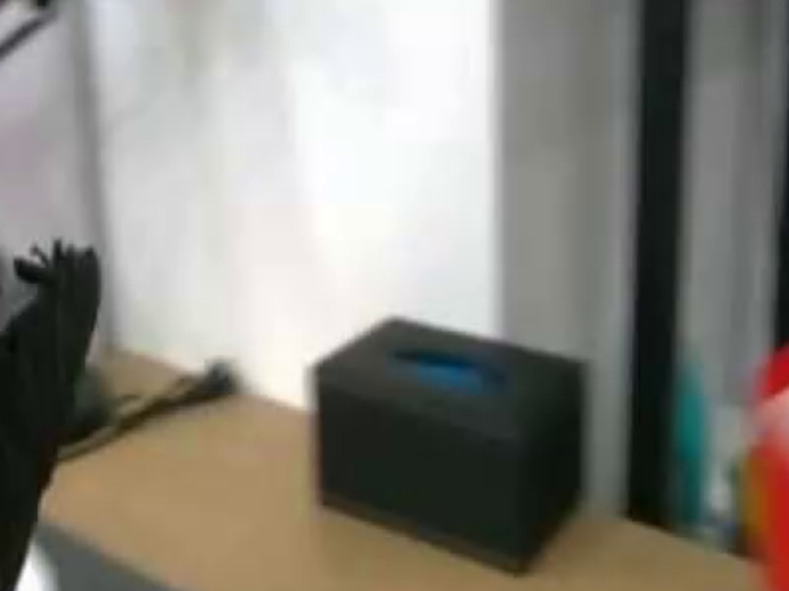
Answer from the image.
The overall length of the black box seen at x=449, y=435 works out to nine inches.
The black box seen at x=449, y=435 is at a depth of twenty-nine inches.
